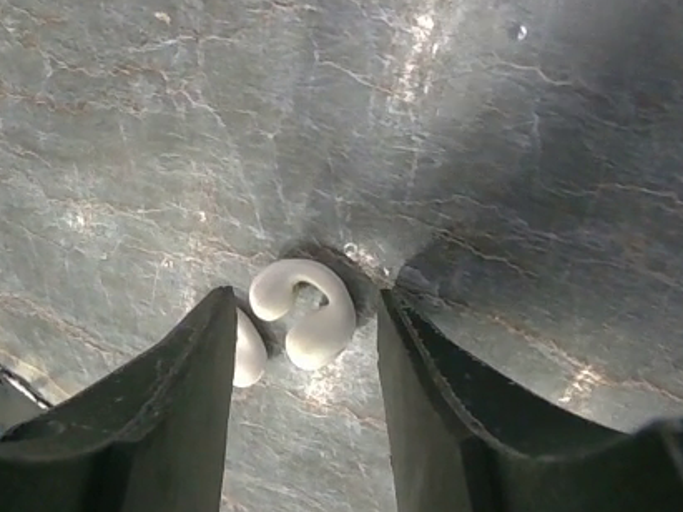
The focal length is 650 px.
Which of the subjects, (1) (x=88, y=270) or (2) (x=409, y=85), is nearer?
(2) (x=409, y=85)

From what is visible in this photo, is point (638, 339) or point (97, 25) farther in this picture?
point (97, 25)

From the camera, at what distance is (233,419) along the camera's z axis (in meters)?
0.21

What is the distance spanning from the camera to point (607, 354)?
5.18 inches

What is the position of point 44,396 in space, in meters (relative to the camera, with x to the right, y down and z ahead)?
(-0.131, 0.062, 0.284)

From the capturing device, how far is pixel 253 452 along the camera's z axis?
217 mm

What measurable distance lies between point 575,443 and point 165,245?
14.0 cm

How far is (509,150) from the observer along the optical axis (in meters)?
0.12

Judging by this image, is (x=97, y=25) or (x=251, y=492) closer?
(x=97, y=25)

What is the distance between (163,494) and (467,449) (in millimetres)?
35

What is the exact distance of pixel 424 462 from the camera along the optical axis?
0.297 feet

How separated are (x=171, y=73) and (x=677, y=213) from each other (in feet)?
0.36

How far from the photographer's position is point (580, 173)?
0.378 ft

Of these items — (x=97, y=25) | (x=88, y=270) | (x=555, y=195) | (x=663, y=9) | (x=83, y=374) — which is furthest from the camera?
(x=83, y=374)

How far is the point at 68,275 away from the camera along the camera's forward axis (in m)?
0.22

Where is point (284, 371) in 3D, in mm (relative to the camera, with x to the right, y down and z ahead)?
(-16, 33, 186)

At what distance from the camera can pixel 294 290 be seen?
160 mm

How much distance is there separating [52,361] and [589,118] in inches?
9.06

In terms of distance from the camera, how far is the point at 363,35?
122 mm

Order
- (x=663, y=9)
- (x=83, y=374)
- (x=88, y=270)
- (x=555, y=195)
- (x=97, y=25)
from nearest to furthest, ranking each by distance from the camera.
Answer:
(x=663, y=9) < (x=555, y=195) < (x=97, y=25) < (x=88, y=270) < (x=83, y=374)

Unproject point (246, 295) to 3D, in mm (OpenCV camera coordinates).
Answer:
(-26, 11, 178)

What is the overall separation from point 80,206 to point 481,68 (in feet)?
0.45
